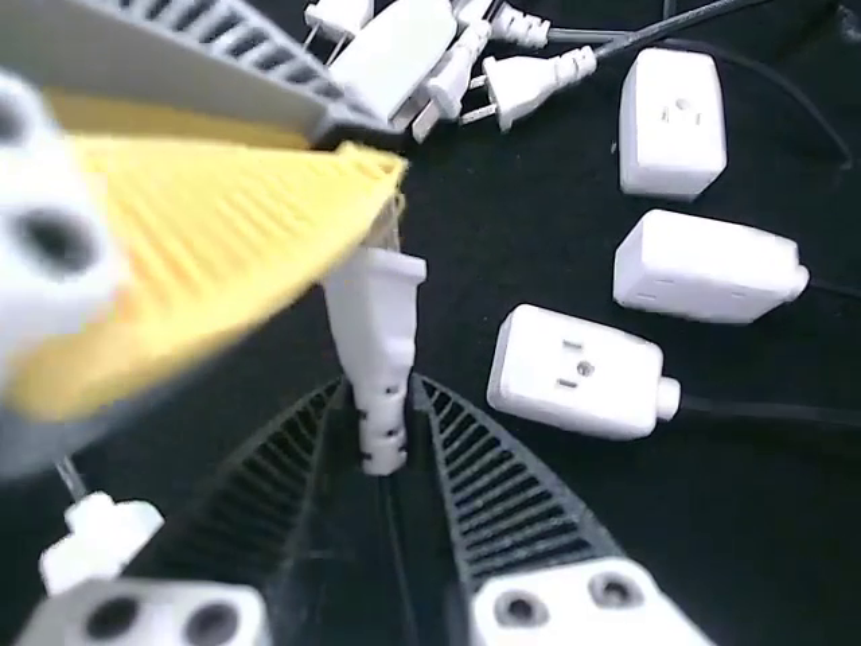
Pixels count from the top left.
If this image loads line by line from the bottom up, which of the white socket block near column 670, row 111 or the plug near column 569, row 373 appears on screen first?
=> The plug
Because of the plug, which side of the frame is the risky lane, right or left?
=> Right
